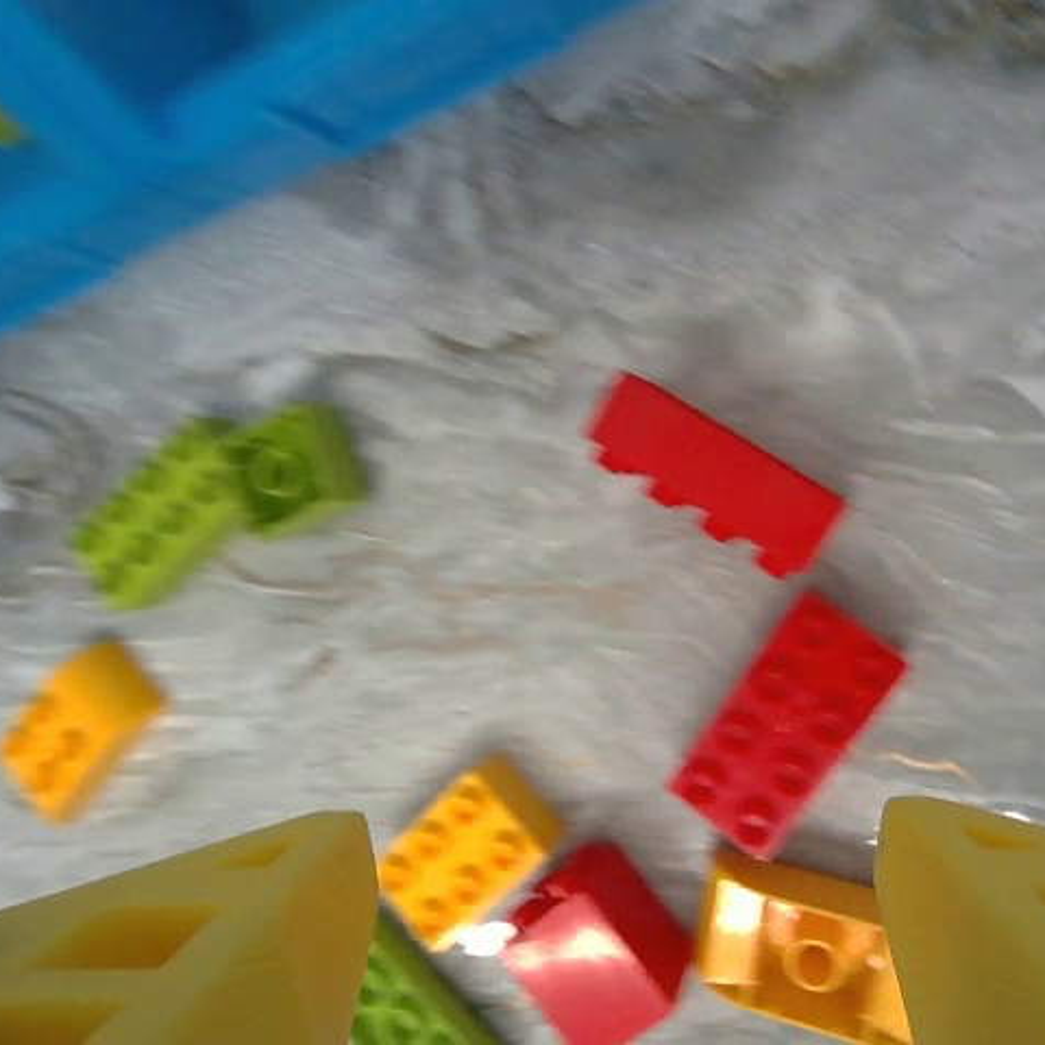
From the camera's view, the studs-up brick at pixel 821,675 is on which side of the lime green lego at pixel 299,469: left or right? right
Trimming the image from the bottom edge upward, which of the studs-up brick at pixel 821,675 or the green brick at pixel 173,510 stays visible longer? the green brick
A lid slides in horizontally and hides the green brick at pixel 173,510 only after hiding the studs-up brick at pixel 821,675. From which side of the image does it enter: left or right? right
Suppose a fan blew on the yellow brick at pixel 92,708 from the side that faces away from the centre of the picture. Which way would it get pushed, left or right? right
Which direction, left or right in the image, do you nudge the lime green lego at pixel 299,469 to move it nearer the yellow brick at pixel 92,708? left
